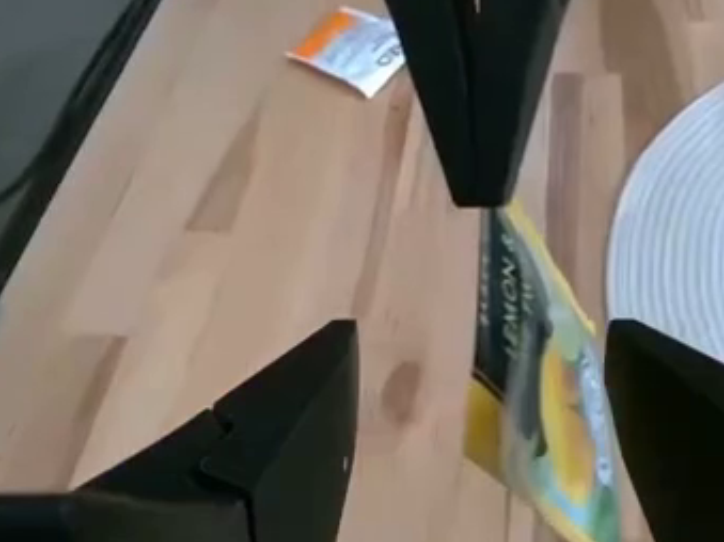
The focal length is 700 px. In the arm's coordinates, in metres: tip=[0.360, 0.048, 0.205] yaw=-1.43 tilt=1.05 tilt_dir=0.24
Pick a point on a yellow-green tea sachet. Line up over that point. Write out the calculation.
Yellow-green tea sachet: pixel (543, 385)
Where the gripper would land: (498, 367)
Gap right in the picture: about 0.007 m
Gap up in the picture: about 0.004 m
Picture right, in the arm's axes = (cos(yaw), sin(yaw)) = (cos(-1.43), sin(-1.43)) = (0.140, -0.990)
Picture up, in the arm's axes = (-sin(yaw), cos(yaw)) = (0.990, 0.140)
Move = gap right * picture right + gap up * picture up = 0.007 * (0.140, -0.990) + 0.004 * (0.990, 0.140) = (0.005, -0.006) m
New position = tip + move = (0.360, 0.048) + (0.005, -0.006) = (0.365, 0.042) m
Distance to move = sqrt(0.005^2 + (-0.006)^2) = 0.008 m
Lined up to begin with (within 0.02 m)? 0.008 < 0.02, so yes
